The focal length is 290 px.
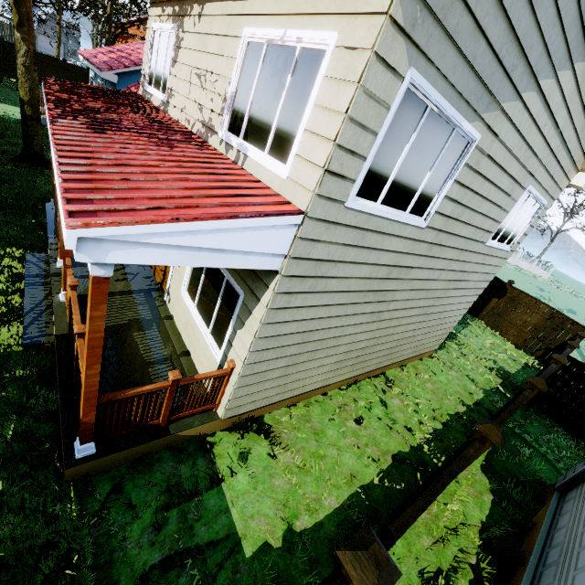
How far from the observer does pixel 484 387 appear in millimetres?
9672

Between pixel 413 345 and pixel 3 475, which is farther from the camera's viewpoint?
pixel 413 345

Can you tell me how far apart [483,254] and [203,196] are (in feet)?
22.4

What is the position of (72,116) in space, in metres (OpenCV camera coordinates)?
(-3.36, -2.69, 4.47)

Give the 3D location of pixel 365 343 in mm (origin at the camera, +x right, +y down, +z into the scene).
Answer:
(1529, 1068, 6156)

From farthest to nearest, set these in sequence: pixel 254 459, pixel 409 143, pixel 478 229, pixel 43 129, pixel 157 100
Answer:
pixel 43 129 > pixel 157 100 > pixel 478 229 > pixel 254 459 > pixel 409 143

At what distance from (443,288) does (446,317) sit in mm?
2003

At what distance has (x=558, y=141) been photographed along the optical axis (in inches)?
221

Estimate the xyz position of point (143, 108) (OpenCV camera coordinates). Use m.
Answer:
(-3.17, -3.91, 6.20)

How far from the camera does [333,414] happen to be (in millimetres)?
6133

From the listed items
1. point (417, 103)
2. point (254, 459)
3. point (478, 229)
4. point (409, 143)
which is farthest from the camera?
point (478, 229)

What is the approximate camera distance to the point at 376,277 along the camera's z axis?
4.76 metres

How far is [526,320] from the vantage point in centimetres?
1418

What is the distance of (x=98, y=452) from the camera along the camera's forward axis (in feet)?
12.1

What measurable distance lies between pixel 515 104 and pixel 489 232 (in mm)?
2901

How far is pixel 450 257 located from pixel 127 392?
6051 millimetres

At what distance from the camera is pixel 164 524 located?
143 inches

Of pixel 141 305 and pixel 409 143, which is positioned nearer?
pixel 409 143

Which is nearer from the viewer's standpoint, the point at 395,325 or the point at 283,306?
the point at 283,306

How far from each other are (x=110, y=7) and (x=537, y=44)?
34.7m

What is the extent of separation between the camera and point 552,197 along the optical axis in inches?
291

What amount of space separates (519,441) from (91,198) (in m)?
10.6

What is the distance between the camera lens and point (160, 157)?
3.69 metres
